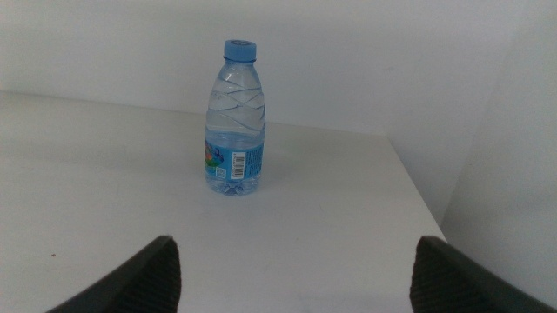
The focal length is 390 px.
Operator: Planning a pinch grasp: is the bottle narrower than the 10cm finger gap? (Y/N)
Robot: Y
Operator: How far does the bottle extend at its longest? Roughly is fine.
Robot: ~17cm
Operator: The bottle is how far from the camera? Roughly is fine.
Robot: ~42cm
